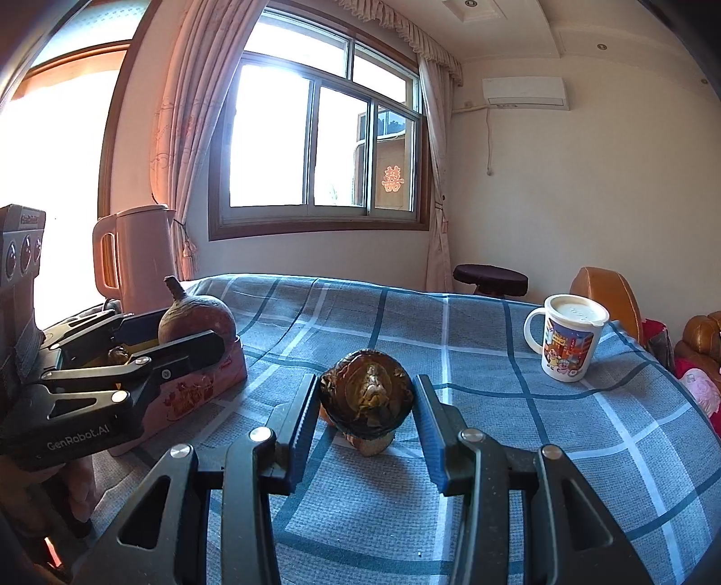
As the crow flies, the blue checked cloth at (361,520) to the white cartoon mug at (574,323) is 0.303 m.
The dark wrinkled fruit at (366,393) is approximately 0.037 m in width.
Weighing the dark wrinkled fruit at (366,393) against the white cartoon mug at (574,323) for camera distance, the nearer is the dark wrinkled fruit.
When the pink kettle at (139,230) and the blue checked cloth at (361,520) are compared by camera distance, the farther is the pink kettle.
